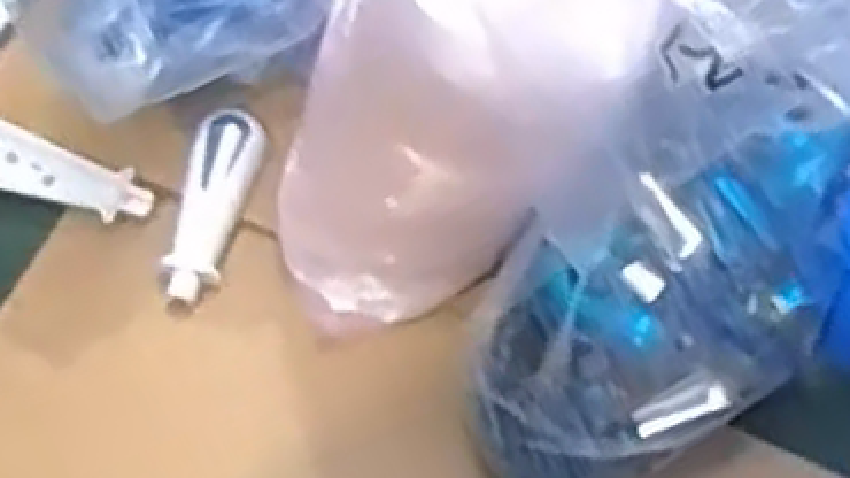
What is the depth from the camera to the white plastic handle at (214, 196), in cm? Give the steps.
Opposite edges: (242, 109), (173, 304)
Actual size across the line of sight ≈ 7.4 cm
Size in the image = √((242 − 173)² + (304 − 109)²) = 207 px
Focal length ≈ 1610 px
Depth = focal length × actual size ÷ size in the image = 1610 × 7.4 ÷ 207 = 57.6 cm
